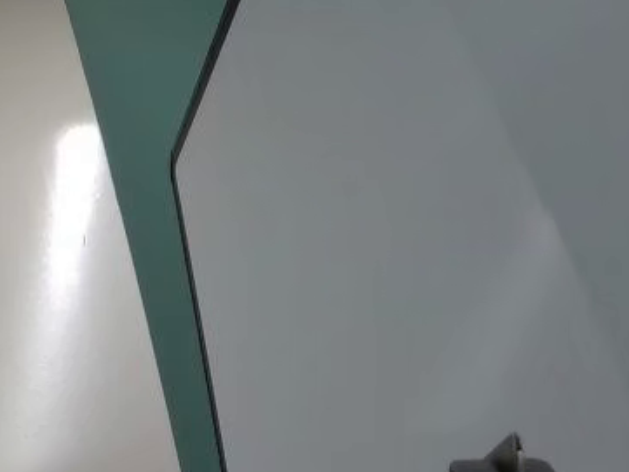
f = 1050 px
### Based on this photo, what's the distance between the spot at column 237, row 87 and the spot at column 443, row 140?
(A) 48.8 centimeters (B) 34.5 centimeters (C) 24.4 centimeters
B

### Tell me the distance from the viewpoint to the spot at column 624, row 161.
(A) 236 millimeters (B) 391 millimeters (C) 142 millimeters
B

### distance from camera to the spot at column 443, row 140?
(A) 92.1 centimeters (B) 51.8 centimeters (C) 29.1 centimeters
B

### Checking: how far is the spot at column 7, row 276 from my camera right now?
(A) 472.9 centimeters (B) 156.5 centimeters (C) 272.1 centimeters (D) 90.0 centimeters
B

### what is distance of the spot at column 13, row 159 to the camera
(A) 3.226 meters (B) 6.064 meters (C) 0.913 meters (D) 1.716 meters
D

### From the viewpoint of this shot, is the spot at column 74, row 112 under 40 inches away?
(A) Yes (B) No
B

